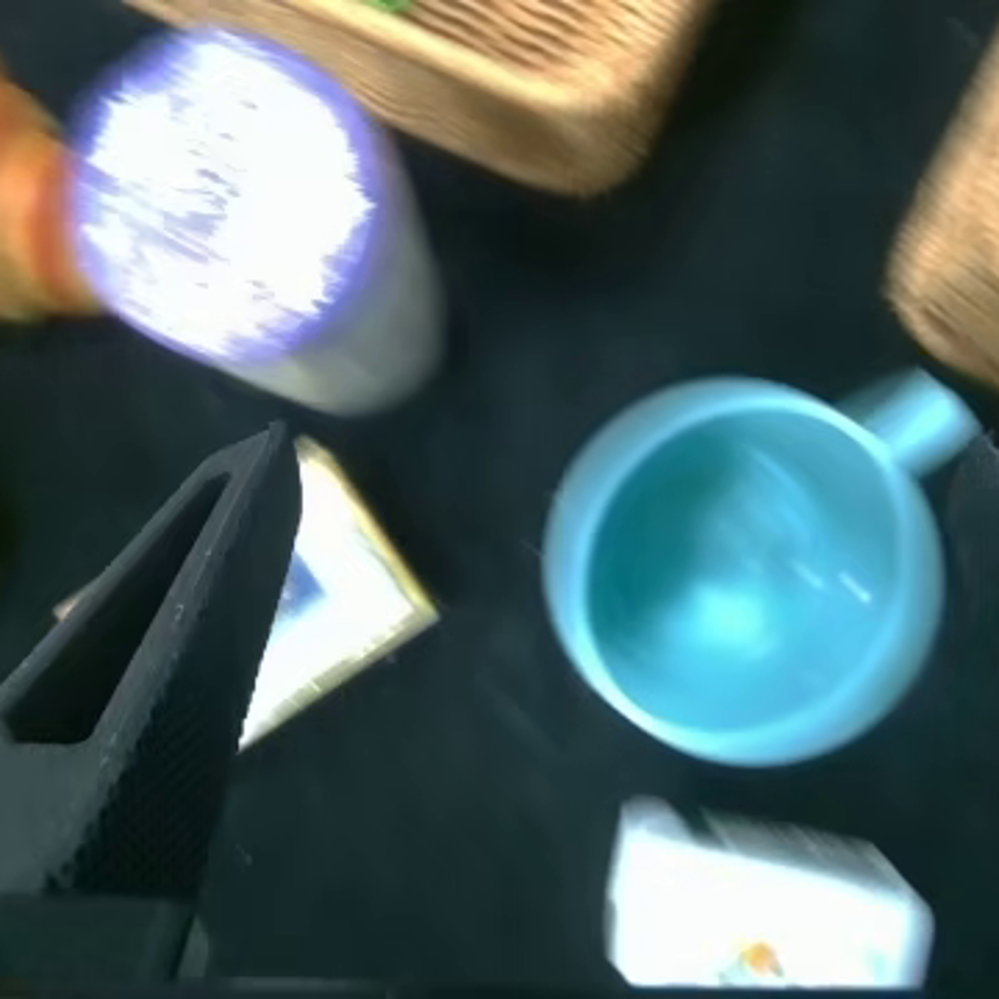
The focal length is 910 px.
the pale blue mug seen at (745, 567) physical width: 9 cm
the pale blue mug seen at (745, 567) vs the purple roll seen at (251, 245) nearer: The purple roll
